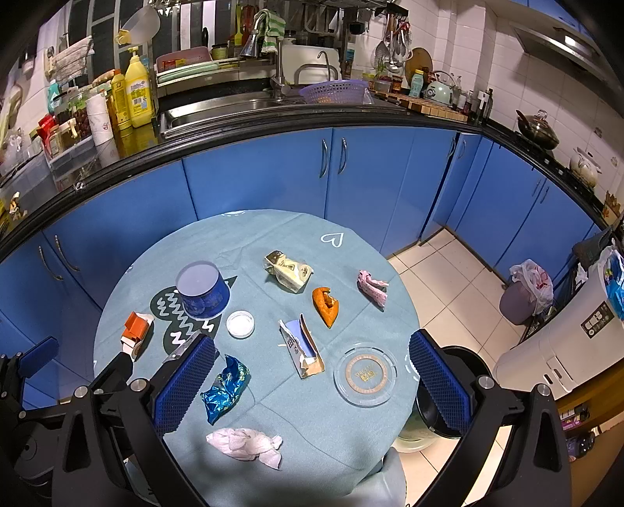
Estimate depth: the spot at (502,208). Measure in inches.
The camera is 41.7 inches from the spot at (502,208).
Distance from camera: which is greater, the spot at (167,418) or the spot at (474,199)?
It's the spot at (474,199).
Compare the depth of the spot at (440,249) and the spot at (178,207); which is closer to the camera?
Looks like the spot at (178,207).
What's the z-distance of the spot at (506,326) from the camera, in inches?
Its depth is about 39.7 inches.
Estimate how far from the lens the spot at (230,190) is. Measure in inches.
Estimated at 20.3 inches.
